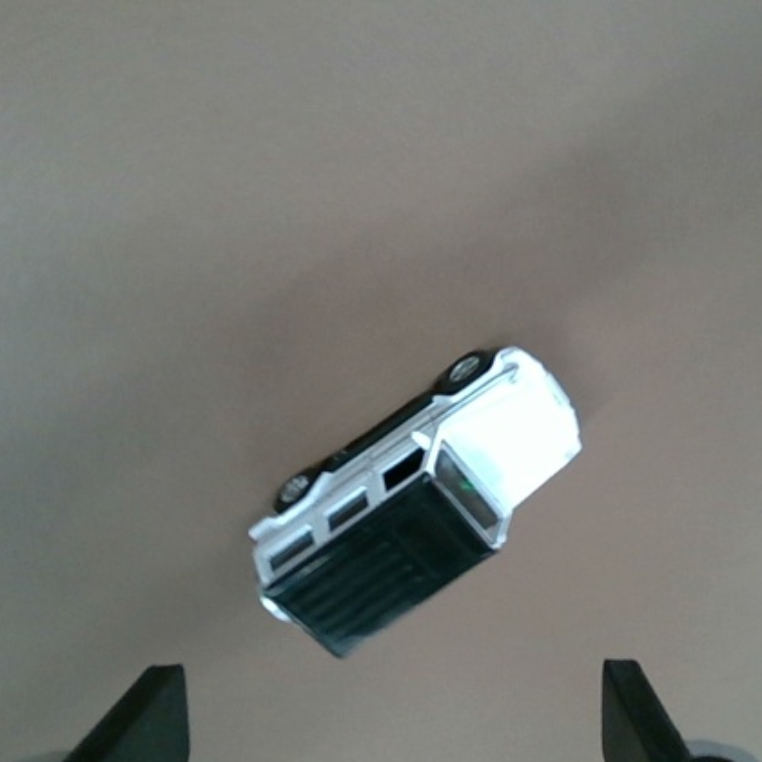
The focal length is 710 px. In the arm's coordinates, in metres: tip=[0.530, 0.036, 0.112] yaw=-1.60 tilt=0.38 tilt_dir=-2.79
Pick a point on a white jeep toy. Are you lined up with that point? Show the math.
White jeep toy: pixel (416, 503)
Spot straight below the gripper: (374, 489)
Offset right in the image: about 0.013 m
Offset up in the image: about -0.003 m
Image right, in the arm's axes = (cos(yaw), sin(yaw)) = (cos(-1.60), sin(-1.60)) = (-0.029, -1.000)
Image up, in the arm's axes = (-sin(yaw), cos(yaw)) = (1.000, -0.029)
Move = offset right * image right + offset up * image up = 0.013 * (-0.029, -1.000) + (-0.003) * (1.000, -0.029) = (-0.003, -0.013) m
Target = tip + move = (0.530, 0.036) + (-0.003, -0.013) = (0.527, 0.023) m
Length of the move = sqrt((-0.003)^2 + (-0.013)^2) = 0.013 m
Lined up (within 0.02 m)? 0.013 < 0.02, so yes
